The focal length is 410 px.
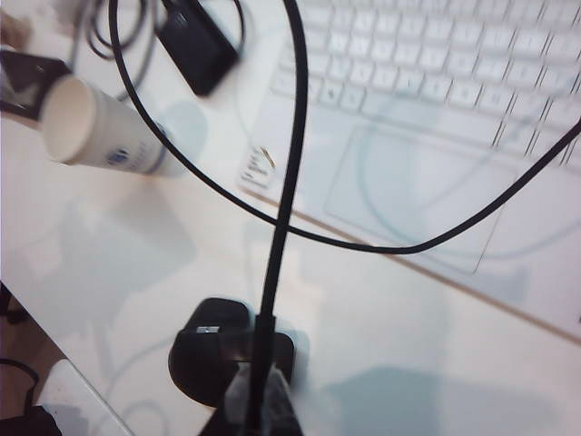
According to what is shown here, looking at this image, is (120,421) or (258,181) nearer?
(258,181)

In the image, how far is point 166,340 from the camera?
0.385 m

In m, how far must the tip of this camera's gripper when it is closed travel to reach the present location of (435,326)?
0.201

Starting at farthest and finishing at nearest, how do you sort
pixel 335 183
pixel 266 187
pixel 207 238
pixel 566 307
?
pixel 207 238 > pixel 266 187 > pixel 335 183 > pixel 566 307

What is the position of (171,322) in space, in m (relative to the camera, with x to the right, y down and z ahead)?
(-0.116, 0.098, 0.386)

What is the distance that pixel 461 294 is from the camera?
10.29 inches

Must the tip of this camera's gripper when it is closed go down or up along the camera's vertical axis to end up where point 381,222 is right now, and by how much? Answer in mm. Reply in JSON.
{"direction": "up", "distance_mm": 33}

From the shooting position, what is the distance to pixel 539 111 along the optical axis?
0.801 ft

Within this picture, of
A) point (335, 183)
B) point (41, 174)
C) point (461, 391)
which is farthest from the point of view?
point (41, 174)

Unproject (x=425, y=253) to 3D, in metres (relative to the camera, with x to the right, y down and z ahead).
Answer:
(0.085, 0.024, 0.272)

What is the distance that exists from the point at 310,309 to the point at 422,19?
22.3 centimetres

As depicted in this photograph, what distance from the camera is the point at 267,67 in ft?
1.193

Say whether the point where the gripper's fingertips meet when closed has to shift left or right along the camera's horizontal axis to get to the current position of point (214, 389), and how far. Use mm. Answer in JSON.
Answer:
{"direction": "left", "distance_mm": 51}

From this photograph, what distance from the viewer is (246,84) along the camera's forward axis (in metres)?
0.375

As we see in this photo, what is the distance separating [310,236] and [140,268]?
19.7cm

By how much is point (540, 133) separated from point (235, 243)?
0.240 meters

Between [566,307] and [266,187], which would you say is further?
[266,187]

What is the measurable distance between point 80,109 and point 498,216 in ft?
1.081

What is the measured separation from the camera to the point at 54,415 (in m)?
0.448

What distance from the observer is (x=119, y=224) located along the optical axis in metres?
0.440

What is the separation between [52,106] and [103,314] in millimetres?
212

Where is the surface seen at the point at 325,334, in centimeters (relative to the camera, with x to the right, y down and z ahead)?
(2.2, 8.7, 30.6)

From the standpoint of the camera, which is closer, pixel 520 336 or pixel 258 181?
pixel 520 336

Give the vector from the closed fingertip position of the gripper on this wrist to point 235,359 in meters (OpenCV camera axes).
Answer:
(-0.035, 0.067, 0.208)

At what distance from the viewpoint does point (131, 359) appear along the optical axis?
405mm

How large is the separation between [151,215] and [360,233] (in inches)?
9.02

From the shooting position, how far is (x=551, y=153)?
23.9cm
